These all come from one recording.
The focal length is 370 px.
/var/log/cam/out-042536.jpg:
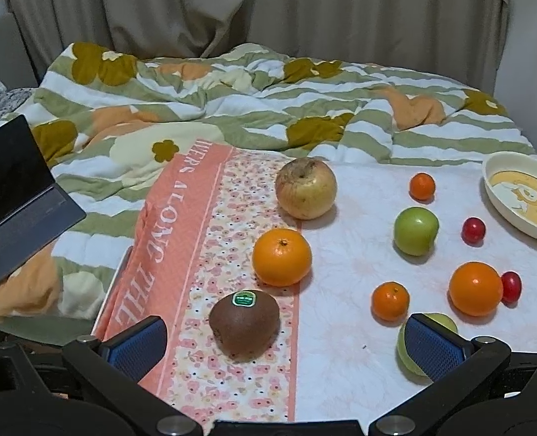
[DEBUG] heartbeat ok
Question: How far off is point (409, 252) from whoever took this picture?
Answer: 383 mm

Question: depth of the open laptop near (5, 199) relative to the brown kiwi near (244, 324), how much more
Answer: 448 mm

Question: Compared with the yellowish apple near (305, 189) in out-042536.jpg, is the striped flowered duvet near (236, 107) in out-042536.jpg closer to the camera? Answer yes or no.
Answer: no

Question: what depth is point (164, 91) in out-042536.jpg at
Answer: 1063 mm

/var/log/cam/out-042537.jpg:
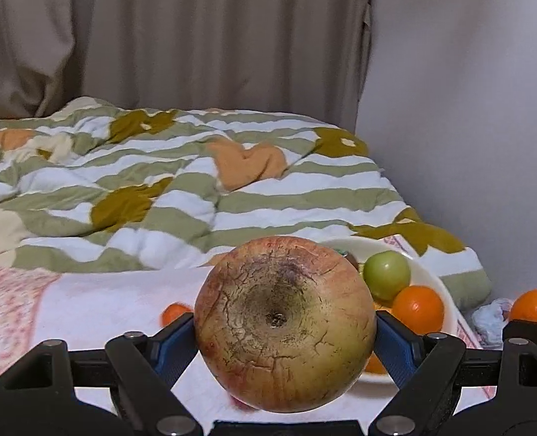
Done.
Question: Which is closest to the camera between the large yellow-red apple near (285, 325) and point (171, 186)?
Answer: the large yellow-red apple near (285, 325)

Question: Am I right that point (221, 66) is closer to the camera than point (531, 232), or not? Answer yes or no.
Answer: no

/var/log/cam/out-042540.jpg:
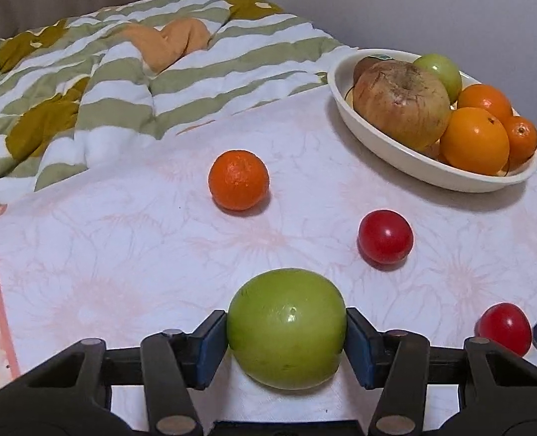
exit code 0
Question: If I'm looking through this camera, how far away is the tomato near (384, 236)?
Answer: 198 mm

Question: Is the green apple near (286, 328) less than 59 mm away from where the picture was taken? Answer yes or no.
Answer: no

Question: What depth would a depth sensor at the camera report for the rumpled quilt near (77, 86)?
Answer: 618 mm

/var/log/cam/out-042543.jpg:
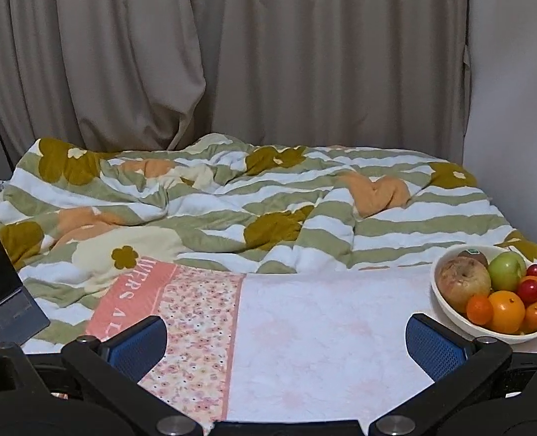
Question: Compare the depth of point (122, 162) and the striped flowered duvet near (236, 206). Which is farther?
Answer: point (122, 162)

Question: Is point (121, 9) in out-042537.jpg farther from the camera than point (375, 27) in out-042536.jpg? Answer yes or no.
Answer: no

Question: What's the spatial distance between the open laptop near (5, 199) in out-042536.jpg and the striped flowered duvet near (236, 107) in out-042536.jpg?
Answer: 674 mm

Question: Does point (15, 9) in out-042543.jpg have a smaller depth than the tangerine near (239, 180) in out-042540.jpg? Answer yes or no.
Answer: no

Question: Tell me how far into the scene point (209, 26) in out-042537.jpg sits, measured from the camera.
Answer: 1233 mm

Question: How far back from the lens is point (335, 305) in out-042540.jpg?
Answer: 136 mm

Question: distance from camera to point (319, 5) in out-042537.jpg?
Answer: 1267 mm

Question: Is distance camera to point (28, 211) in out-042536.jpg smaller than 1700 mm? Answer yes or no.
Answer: yes

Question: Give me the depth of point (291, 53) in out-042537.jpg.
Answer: 1405 mm

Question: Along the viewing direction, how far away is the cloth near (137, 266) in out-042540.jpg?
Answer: 196 mm

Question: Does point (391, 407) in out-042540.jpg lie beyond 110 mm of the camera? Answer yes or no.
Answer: no

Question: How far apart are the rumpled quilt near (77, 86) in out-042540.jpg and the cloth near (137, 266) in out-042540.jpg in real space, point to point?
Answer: 586 mm

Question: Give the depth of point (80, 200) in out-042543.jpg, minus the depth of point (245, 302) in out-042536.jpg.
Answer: 726 mm

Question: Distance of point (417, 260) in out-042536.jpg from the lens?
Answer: 390 mm

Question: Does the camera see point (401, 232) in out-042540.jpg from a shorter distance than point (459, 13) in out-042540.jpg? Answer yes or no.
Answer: yes

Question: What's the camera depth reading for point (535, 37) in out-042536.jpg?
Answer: 993 mm

